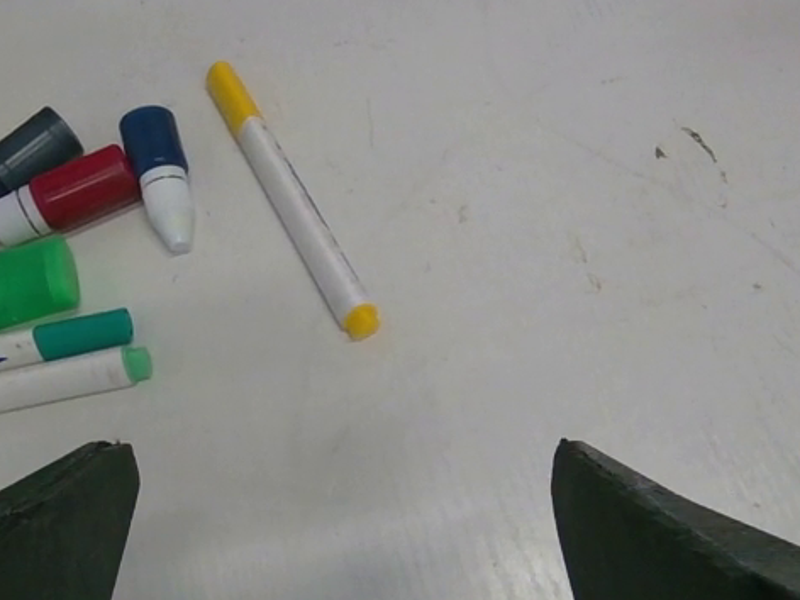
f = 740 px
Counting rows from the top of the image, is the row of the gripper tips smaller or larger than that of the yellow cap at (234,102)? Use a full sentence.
The row number is larger for the gripper tips.

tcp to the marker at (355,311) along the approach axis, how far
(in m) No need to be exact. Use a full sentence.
Along the tool axis, the marker at (355,311) sits beyond the tool tip by 0.09 m.

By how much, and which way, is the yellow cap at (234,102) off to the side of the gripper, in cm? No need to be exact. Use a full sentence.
With respect to the gripper tips, the lateral displacement of the yellow cap at (234,102) is 4 cm left.

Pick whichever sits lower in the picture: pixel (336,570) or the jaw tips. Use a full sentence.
Pixel (336,570) is lower in the picture.

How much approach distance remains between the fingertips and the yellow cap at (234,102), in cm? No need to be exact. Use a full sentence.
Counting only the direction the gripper points, the yellow cap at (234,102) is ahead of the jaw tips by 17 cm.

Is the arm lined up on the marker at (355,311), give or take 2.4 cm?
Nope

